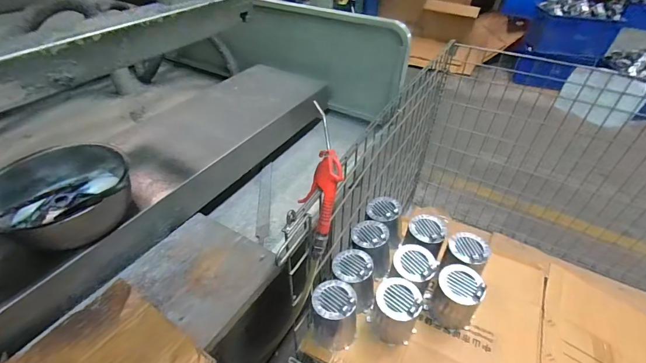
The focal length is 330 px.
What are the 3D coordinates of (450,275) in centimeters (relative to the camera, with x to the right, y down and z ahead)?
(25.9, 19.2, 66.8)

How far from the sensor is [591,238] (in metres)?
1.279

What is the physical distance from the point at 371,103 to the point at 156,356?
698 millimetres

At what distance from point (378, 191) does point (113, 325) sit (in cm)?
66.9

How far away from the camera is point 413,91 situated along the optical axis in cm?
87.9

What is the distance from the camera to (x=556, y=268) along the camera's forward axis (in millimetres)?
786

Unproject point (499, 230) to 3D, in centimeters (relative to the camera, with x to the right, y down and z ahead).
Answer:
(77.0, 21.5, 143.4)

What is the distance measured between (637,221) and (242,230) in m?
1.368

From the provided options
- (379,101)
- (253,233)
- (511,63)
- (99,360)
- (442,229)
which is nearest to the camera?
(99,360)

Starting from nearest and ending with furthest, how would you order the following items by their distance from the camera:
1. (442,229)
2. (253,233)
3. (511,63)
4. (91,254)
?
(91,254)
(253,233)
(442,229)
(511,63)

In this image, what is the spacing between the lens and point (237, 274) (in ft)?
1.673

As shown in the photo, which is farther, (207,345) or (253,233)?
(253,233)

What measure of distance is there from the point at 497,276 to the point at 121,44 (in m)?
0.889

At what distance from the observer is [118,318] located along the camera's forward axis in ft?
1.474

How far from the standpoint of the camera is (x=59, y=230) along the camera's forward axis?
43.2 centimetres

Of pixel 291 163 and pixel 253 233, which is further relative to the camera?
pixel 291 163

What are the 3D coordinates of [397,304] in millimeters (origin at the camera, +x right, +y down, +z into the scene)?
(143, 235, 630)

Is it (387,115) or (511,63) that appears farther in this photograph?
(511,63)

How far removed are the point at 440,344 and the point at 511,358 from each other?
0.142 meters

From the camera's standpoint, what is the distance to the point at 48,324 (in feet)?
1.497

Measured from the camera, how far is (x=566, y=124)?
1.076 metres

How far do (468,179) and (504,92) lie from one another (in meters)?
0.405

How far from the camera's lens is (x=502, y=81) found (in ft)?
3.617
